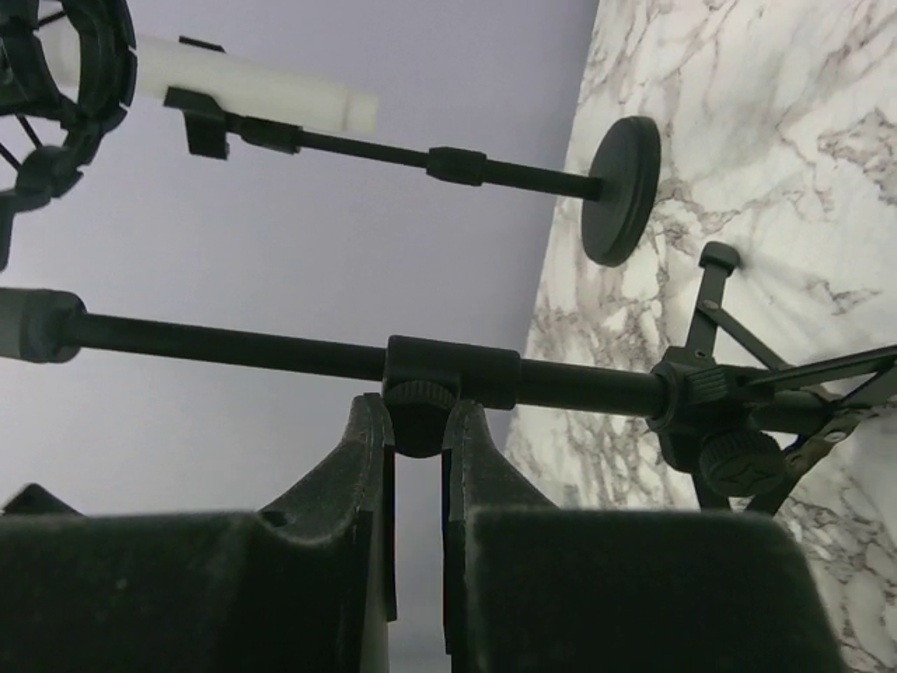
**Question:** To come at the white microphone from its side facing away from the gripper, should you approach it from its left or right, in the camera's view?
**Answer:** Left

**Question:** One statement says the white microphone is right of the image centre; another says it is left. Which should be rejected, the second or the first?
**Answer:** The first

